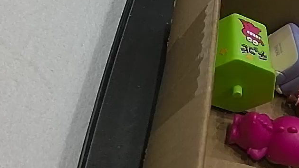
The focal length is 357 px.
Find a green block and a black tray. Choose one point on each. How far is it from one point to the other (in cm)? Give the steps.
Green block: pixel (243, 69), depth: about 20.8 cm
Black tray: pixel (112, 117), depth: about 22.3 cm
Difference across the image: about 8.5 cm
Depth difference = 22.3 - 20.8 = 1.5 cm
Straight-line distance = sqrt(difference across the image^2 + depth difference^2) = sqrt(8.5^2 + 1.5^2) = 8.6 cm
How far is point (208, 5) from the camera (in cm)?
16.7
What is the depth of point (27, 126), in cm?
20.2
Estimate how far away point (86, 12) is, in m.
0.257
